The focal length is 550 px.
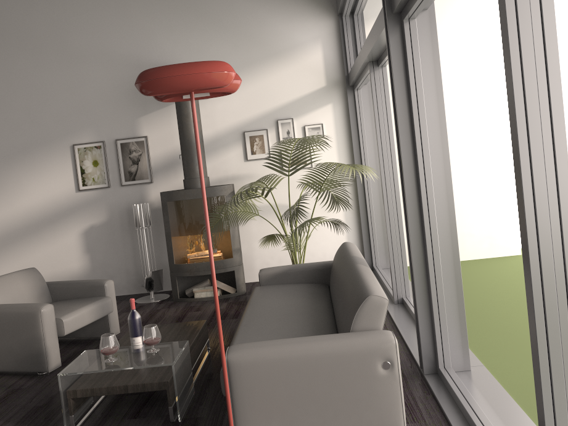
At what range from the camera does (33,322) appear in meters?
4.16

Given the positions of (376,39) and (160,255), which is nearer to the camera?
(376,39)

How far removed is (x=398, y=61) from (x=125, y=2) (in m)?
4.47

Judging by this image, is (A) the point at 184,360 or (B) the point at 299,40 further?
(B) the point at 299,40

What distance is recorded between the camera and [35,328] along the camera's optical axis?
13.6 feet

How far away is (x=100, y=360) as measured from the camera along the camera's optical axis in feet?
10.9

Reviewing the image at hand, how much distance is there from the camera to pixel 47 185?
6.73 meters

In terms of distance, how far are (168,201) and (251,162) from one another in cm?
116

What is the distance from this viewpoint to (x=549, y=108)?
5.56 ft

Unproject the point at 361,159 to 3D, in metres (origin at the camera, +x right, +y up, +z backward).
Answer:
(0.92, 0.63, -6.43)

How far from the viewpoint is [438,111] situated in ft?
10.7

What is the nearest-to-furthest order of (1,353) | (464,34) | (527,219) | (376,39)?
(527,219), (376,39), (1,353), (464,34)

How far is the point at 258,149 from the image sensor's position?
6573mm

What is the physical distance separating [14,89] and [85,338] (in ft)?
11.2

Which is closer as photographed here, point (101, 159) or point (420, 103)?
point (420, 103)

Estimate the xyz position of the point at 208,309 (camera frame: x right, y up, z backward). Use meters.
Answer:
(-0.78, -0.99, -5.68)

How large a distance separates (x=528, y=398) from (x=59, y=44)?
620 cm

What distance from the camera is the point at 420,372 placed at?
351 centimetres

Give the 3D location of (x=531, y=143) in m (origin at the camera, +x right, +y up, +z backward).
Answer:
(0.77, 0.22, -1.69)

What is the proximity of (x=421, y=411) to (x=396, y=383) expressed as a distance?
50 centimetres

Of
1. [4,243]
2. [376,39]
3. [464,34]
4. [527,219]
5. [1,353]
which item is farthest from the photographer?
[4,243]

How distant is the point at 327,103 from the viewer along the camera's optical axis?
21.3 feet

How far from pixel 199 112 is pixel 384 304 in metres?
3.92
